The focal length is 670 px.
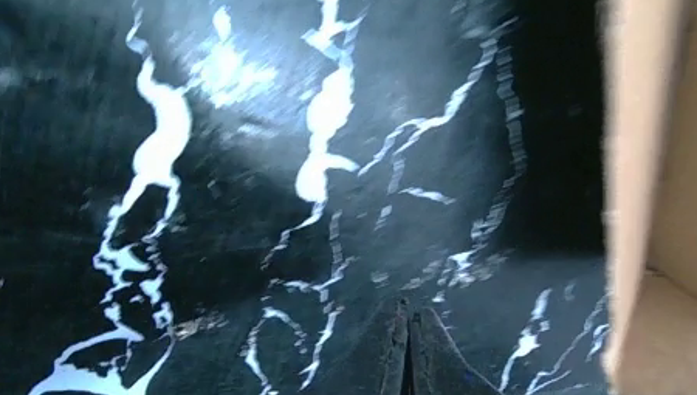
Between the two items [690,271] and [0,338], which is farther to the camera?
[690,271]

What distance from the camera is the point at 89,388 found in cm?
14.5

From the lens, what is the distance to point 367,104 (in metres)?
0.146

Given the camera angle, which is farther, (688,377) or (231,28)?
(688,377)

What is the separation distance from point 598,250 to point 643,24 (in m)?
0.093

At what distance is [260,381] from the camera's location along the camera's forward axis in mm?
167

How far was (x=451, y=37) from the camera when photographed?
0.148 metres

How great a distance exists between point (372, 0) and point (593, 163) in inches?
3.61

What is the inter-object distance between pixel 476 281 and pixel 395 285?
0.093 ft

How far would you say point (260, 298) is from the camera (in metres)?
0.155

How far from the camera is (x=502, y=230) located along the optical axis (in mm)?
185

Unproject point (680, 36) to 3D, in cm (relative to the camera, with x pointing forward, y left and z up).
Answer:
(17.3, -8.9, 4.3)

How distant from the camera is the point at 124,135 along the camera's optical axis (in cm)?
12.5

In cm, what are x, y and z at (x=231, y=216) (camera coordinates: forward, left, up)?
(14.2, 2.4, -0.4)

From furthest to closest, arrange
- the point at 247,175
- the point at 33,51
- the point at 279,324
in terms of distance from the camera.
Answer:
the point at 279,324 → the point at 247,175 → the point at 33,51

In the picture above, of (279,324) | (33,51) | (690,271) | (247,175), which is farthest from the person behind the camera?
(690,271)

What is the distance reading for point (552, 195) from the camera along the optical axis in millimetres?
188

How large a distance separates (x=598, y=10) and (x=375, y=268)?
8.6 cm

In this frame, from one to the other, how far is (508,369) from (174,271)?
125 millimetres

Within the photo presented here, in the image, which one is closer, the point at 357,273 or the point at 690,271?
the point at 357,273

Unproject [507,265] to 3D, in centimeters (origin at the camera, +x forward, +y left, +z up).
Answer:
(19.3, -4.7, -2.0)

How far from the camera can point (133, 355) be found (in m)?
0.146
